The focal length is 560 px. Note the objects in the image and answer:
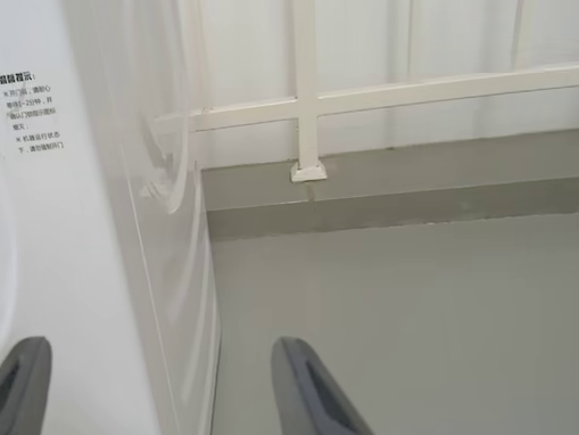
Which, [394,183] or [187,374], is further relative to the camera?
[394,183]

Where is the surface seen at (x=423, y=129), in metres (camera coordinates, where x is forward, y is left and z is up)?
(1.331, -0.275, 0.185)

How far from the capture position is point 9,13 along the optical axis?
274 millimetres

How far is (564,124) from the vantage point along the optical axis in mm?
1341

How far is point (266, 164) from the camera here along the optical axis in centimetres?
129.7

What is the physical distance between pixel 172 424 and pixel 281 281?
58.4 cm

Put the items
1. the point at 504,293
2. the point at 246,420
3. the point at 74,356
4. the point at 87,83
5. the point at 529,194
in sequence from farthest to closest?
the point at 529,194 → the point at 504,293 → the point at 246,420 → the point at 74,356 → the point at 87,83

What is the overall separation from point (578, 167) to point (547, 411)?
61.8 centimetres

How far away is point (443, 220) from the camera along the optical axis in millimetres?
1207

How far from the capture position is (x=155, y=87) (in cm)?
46.2

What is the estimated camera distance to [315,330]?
0.881 metres

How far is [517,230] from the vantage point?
1153mm

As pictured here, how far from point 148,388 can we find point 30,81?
0.226m

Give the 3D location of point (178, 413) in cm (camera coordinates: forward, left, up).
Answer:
(45.4, 9.0, -16.3)

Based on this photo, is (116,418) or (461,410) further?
(461,410)

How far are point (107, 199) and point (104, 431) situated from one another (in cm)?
19.6

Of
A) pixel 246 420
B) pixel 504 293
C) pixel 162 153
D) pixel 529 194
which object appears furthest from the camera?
pixel 529 194

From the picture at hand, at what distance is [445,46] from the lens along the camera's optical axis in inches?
46.11

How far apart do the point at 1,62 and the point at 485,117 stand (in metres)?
1.183

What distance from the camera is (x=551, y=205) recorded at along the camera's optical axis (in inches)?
47.10

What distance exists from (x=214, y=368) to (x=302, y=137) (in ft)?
1.965

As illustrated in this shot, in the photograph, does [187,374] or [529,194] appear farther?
[529,194]

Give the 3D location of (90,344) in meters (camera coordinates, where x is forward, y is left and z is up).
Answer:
(0.369, 0.135, -0.088)
